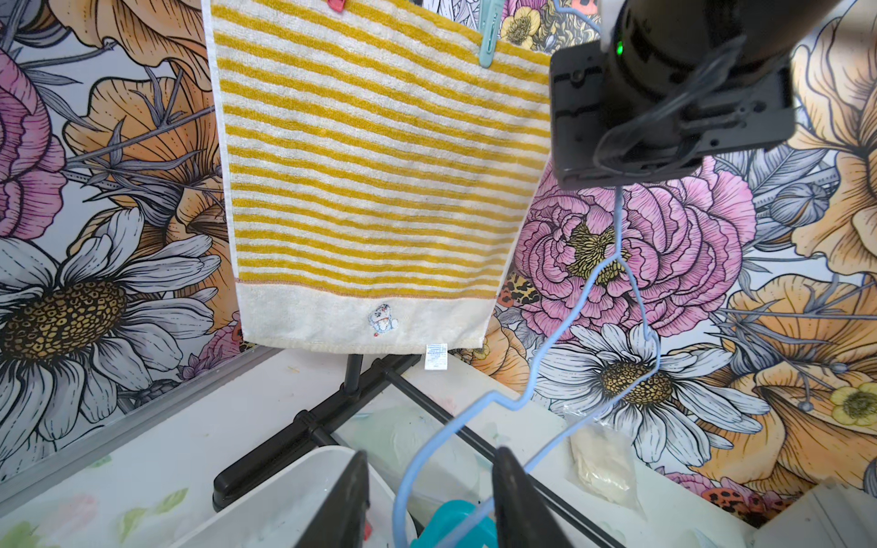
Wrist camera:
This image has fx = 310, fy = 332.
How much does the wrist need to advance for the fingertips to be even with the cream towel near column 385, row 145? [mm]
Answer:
~255 mm.
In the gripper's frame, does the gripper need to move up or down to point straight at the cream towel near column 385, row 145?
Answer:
Up.
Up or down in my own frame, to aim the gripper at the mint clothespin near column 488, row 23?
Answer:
Up.
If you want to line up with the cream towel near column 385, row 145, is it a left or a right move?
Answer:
Left.
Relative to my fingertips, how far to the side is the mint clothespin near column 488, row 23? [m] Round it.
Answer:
Right by 0.05 m.
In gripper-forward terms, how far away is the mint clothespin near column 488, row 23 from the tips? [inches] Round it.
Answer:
~11 in.
